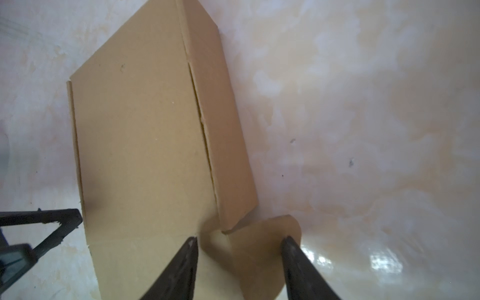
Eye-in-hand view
Question: what's the forward distance to the box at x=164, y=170 from the fingertips along the tool axis
A rough figure will do.
Answer: About 3 centimeters

Question: Which horizontal and vertical shift centers the end effector on the box? A rough figure will do.
Answer: Left 5 centimeters; up 3 centimeters

